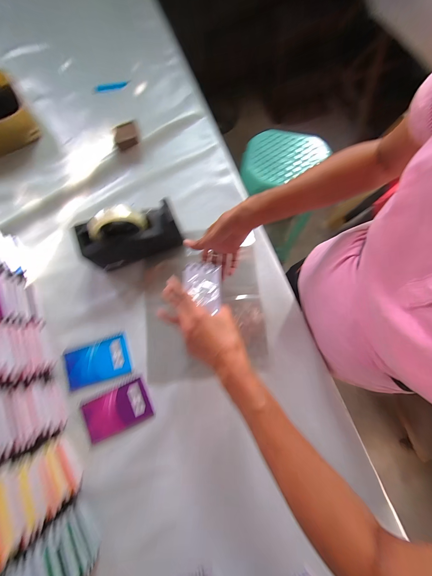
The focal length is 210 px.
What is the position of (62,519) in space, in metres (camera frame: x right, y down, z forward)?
(-0.246, 0.370, 0.339)

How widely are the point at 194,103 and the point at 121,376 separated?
754 millimetres

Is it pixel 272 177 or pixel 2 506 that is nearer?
pixel 2 506

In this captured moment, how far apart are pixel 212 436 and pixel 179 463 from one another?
0.077 meters

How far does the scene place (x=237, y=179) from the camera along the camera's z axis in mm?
538

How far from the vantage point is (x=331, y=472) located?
225 mm

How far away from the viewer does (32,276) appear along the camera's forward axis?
510 mm

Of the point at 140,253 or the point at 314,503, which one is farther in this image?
the point at 140,253

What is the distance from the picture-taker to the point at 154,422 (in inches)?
16.24

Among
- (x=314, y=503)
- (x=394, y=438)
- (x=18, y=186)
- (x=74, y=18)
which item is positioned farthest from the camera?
(x=394, y=438)

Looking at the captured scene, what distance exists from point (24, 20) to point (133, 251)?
3.170ft

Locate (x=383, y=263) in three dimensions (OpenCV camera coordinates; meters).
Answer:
(0.182, -0.027, 0.230)

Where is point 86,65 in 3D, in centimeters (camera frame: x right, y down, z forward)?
(-49.8, -85.3, 81.4)

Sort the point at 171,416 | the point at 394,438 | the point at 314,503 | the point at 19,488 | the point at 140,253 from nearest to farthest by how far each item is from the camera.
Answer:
the point at 314,503 < the point at 19,488 < the point at 171,416 < the point at 140,253 < the point at 394,438

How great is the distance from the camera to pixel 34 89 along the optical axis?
58.9 centimetres

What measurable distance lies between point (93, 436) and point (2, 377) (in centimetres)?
19.2

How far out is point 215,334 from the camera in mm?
279

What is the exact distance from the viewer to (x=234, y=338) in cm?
28.2

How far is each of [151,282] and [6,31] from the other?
3.433 feet

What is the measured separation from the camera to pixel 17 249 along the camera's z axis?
50.4 centimetres

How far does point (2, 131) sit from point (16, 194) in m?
0.156

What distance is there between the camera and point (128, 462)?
1.308ft

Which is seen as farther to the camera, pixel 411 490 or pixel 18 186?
pixel 411 490
